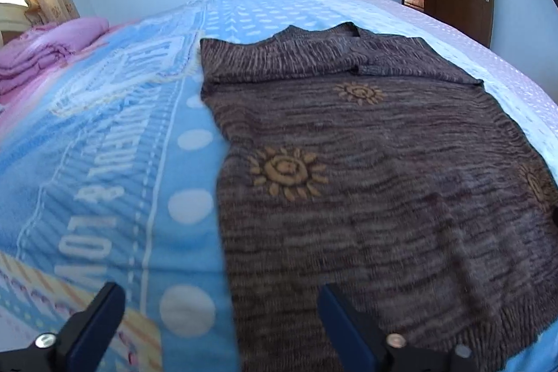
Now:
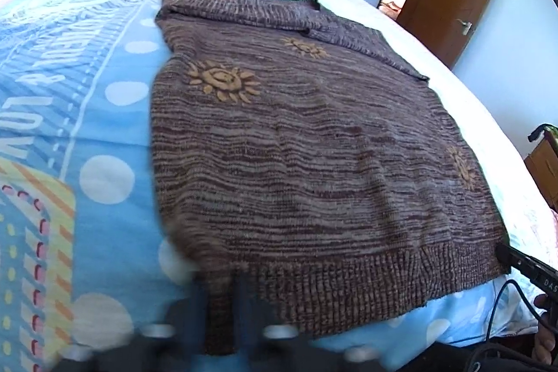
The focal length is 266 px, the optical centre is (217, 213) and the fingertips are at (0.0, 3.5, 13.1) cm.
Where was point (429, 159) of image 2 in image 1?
[506, 198]
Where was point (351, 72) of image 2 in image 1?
[412, 110]
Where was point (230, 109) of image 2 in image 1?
[301, 210]
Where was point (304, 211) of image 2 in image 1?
[388, 316]
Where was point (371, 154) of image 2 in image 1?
[451, 223]
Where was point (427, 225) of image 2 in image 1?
[508, 283]
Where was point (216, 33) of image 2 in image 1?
[267, 101]
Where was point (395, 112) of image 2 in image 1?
[465, 149]
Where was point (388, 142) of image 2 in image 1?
[464, 196]
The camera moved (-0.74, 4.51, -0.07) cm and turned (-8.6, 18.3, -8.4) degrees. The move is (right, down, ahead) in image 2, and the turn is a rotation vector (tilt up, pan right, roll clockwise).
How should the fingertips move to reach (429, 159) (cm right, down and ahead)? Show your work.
Match in image 1: (506, 198)
Lens distortion: too large to triangulate
Depth by eye ≈ 18.4 cm
Right of the camera ≈ 19.6 cm
Down from the camera ≈ -4.9 cm
From the fingertips = (right, down, depth) - fingertips = (19.6, -4.9, 18.4) - (0.0, 3.5, 13.1) = (19.6, -8.4, 5.3) cm
If I closed now, would that point be between the fingertips? no
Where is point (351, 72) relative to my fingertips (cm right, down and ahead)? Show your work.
Match in image 1: (412, 110)
Lens distortion: too large to triangulate
Depth by eye ≈ 23.5 cm
Right of the camera ≈ 14.7 cm
Down from the camera ≈ -15.5 cm
From the fingertips = (right, down, depth) - fingertips = (14.7, -15.5, 23.5) - (0.0, 3.5, 13.1) = (14.7, -19.0, 10.4) cm
If I closed now, would that point be between the fingertips? no
